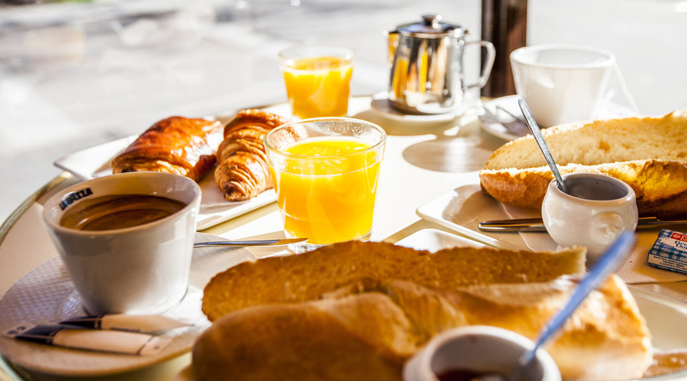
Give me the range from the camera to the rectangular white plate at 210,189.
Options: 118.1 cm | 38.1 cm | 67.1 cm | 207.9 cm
67.1 cm
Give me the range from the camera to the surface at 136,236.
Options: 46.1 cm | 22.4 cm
46.1 cm
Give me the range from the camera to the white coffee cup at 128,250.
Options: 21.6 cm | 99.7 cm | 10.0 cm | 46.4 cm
46.4 cm
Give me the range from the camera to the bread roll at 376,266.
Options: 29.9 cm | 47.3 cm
47.3 cm
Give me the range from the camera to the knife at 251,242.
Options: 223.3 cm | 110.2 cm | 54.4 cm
54.4 cm
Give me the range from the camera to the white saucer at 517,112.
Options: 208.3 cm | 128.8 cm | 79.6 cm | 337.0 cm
79.6 cm
